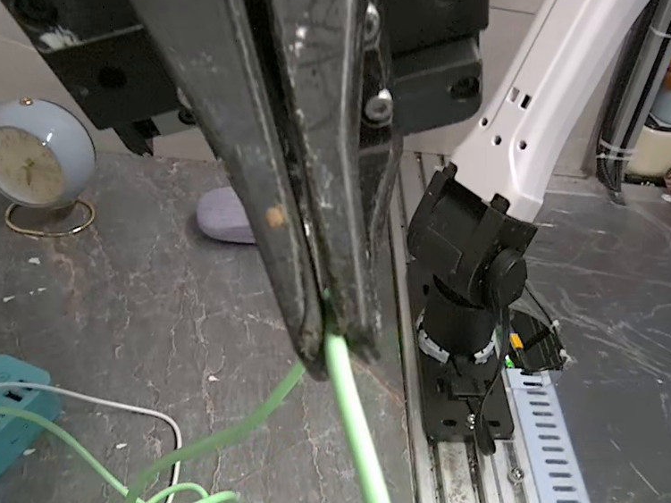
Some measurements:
Is the surface at (638, 423) located more distant from the camera compared to the surface at (52, 269)? (Y/N)
N
Would the surface at (58, 73) be farther from the viewpoint than the surface at (418, 412)? (Y/N)
N
From the viewpoint of this shot, is the surface at (356, 203) under 20cm away? (Y/N)
Y
how far away is the surface at (429, 54) from the camera in this shot
14.8cm
What is the direct line distance between the surface at (638, 423) and the surface at (58, 73)?
48.0cm
Give the 3D distance separating the surface at (52, 269) and the surface at (418, 412).
34.2cm
